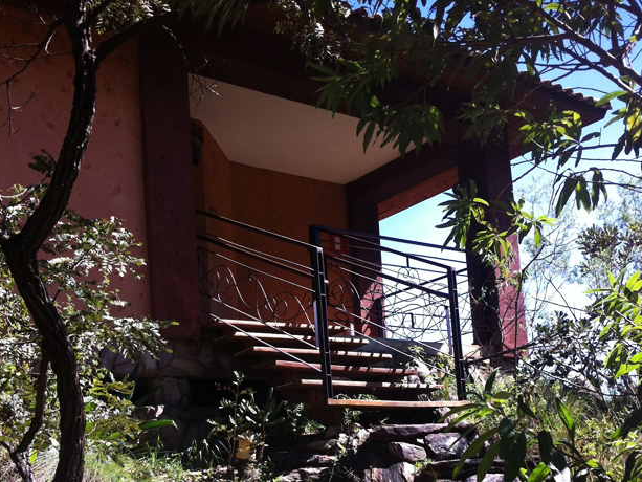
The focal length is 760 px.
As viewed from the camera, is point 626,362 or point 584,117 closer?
point 626,362

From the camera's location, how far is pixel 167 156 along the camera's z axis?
232 inches

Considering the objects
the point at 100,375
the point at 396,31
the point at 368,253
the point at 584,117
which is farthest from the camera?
the point at 368,253

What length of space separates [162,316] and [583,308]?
9.78ft

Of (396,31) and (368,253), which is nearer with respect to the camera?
(396,31)

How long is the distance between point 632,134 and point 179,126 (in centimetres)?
410

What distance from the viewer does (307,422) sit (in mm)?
5582

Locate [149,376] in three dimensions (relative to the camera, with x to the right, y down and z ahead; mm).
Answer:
(-1223, 966, 5384)

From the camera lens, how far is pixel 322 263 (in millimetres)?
5484

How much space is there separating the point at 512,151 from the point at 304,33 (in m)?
4.55

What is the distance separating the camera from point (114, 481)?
3.97 meters

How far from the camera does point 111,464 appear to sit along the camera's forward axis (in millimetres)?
4102

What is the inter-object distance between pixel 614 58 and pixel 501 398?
122 centimetres

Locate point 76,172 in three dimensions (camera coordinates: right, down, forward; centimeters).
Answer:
(-89, -25, 275)

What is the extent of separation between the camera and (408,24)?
267 cm

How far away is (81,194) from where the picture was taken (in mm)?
5556

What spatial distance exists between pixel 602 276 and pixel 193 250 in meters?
3.40

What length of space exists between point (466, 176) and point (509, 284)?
1478mm

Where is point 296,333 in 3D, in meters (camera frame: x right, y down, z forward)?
(-0.20, 0.75, 6.14)

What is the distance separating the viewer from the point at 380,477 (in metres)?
4.58

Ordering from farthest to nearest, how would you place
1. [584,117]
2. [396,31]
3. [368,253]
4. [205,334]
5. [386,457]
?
[368,253] > [584,117] > [205,334] > [386,457] > [396,31]

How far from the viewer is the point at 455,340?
6.00 metres

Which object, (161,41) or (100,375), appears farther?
(161,41)
